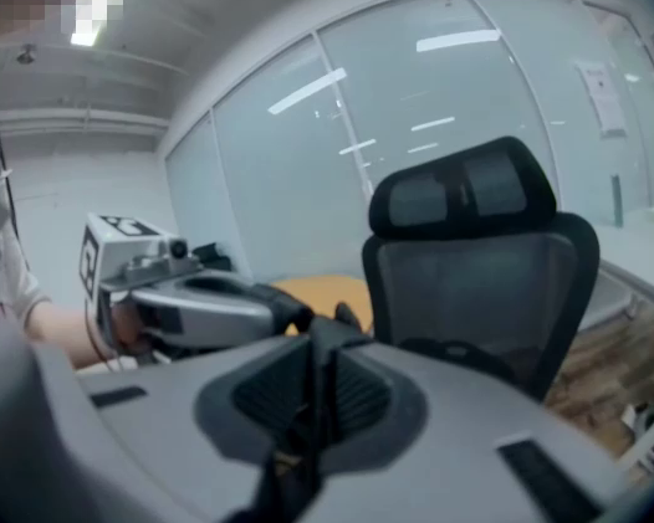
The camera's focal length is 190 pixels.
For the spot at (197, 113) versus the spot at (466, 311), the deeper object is the spot at (197, 113).
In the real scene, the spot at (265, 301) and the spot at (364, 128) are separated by 43 inches, point to point.
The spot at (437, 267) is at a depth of 15 inches.
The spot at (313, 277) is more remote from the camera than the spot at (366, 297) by 18 inches.
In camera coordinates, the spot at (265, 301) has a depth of 4 inches.
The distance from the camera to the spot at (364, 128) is 34 inches.
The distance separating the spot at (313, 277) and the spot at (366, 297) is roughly 21 inches.
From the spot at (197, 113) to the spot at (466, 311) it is 92 inches.
